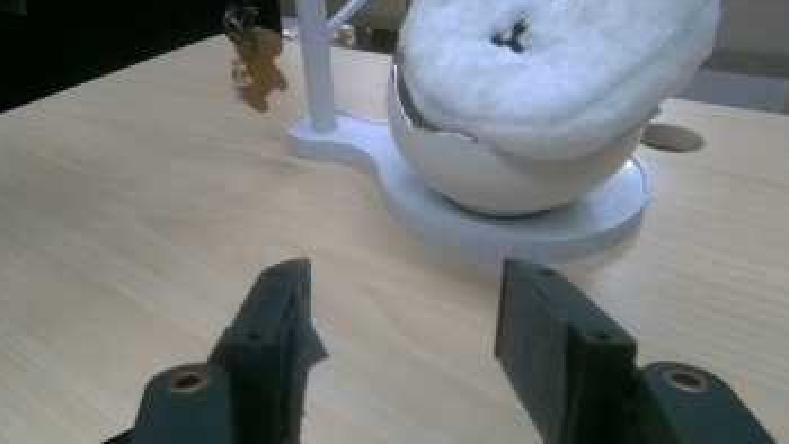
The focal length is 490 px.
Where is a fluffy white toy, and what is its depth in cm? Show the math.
Position in the image: (542, 70)
Edges: (404, 76), (690, 76)
Apparent span = 690 - 404 = 286 px
True span ≈ 12.7 cm
Depth = focal length × true span / apparent span = 490 × 12.7 / 286 = 21.8 cm
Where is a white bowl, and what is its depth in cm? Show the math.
Position in the image: (501, 183)
Edges: (389, 118), (603, 181)
Apparent span = √((603 - 389)² + (181 - 118)²) = 223 px
True span ≈ 11.1 cm
Depth = focal length × true span / apparent span = 490 × 11.1 / 223 = 24.4 cm
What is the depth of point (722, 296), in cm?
23.5
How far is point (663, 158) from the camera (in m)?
0.345
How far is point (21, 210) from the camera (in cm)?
33.6
